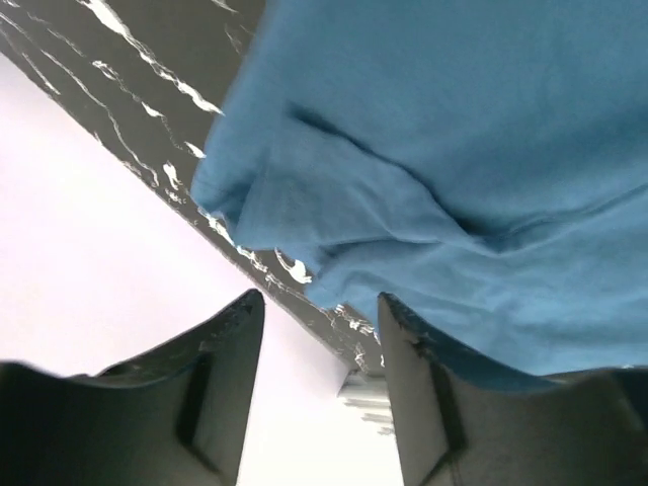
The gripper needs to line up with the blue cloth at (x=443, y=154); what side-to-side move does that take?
4.9 centimetres right
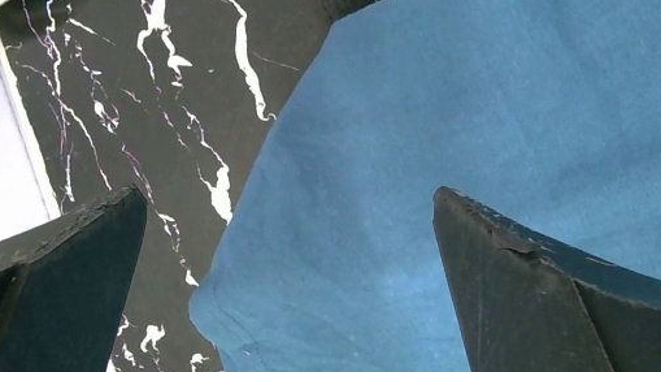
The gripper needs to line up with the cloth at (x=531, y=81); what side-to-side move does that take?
9.3 centimetres right
